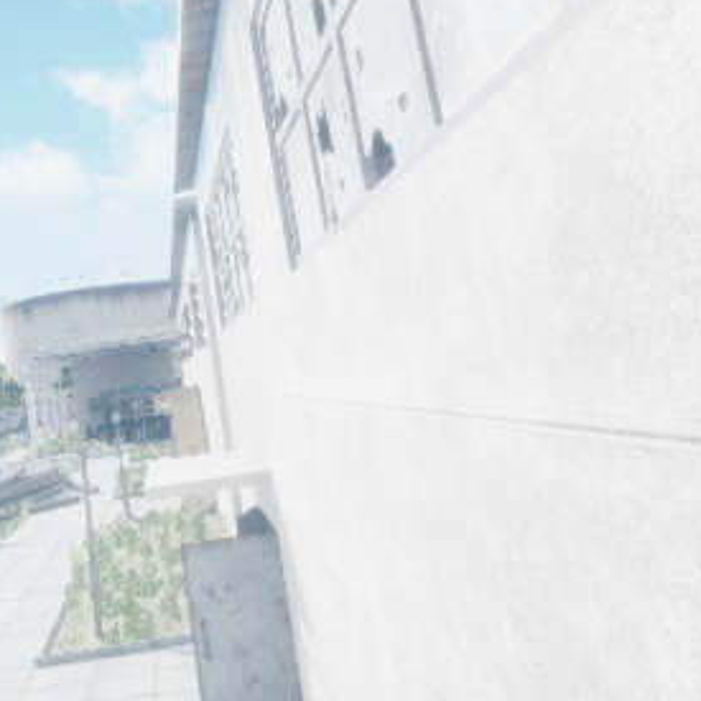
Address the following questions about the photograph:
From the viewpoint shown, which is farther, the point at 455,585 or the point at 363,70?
the point at 363,70

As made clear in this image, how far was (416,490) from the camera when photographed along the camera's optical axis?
4062 mm

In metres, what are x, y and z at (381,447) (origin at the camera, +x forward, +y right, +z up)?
(4.57, 0.12, -0.47)

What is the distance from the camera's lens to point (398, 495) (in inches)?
173

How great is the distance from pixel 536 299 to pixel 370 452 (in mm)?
2468

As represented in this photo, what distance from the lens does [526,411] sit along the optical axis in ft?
8.92

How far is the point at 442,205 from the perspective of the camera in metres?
3.05

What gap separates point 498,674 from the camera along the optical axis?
11.3 feet

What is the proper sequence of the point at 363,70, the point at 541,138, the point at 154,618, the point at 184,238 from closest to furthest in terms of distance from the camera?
the point at 541,138
the point at 363,70
the point at 154,618
the point at 184,238

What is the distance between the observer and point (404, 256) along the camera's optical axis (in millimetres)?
3586

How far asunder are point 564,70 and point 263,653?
9.38 m

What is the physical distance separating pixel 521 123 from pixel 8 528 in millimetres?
29355

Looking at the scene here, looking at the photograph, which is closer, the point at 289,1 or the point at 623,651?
the point at 623,651

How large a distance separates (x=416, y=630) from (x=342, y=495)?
143 cm

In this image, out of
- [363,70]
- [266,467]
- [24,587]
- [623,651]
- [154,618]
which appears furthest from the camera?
[24,587]

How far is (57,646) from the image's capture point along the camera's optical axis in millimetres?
14557

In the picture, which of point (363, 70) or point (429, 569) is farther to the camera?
point (363, 70)

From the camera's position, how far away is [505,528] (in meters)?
3.08

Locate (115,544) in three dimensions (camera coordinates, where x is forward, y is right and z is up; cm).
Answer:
(2249, -648, -516)

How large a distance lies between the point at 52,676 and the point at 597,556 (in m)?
12.7

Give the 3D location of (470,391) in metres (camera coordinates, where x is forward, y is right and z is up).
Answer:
(3.15, 0.40, -0.12)

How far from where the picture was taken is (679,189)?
179 centimetres

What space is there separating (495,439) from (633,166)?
1.30 metres
